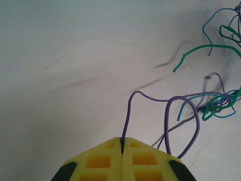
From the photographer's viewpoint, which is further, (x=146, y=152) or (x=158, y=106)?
(x=158, y=106)

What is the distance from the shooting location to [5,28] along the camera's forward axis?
5.38 inches

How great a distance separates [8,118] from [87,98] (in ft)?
0.223

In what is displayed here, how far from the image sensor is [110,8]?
0.638ft

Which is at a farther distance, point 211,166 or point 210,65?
point 210,65

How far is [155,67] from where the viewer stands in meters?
0.202

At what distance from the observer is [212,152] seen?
0.209 meters

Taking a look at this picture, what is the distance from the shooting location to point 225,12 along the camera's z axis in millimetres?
328

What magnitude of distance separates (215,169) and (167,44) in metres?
0.191

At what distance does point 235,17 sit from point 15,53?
442mm

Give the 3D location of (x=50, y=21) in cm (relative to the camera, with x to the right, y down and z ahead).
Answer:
(-7.5, -7.3, 15.6)

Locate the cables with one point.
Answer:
(217, 105)

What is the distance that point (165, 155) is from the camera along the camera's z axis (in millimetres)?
69

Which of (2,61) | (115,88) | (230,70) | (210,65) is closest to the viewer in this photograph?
(2,61)

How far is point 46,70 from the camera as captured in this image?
5.62 inches

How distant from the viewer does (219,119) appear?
23.3 cm

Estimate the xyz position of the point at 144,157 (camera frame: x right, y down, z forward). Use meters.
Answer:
(0.012, 0.033, 0.073)

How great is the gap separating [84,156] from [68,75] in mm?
100
